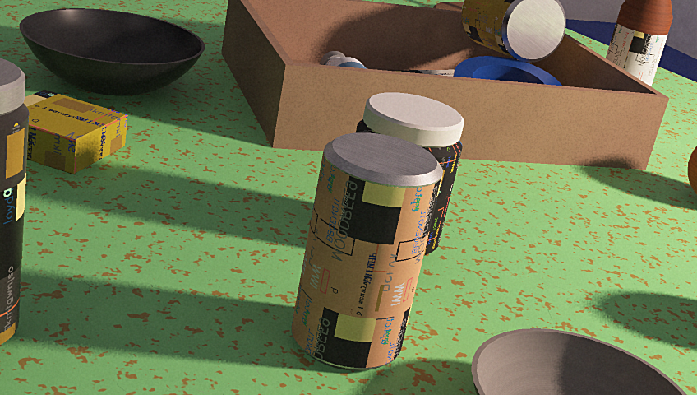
[request] Is the separation between the can at (364,249) and the camera under 0.98 meters? Answer yes or no.
[reply] Yes.
[request] Judging by depth only, is the bowl at (111,45) nearer to the viewer than the box at (71,131)? Answer yes or no.
[reply] No.
[request] Give the depth of the surface at (390,80) relative to the camera.
[reply] Estimated at 0.838 meters.
[request] what depth is the surface at (587,386) at
[reply] That's 0.565 meters.
[request] The surface at (515,150) closer than 0.7 meters to the lens? Answer yes or no.
[reply] No.
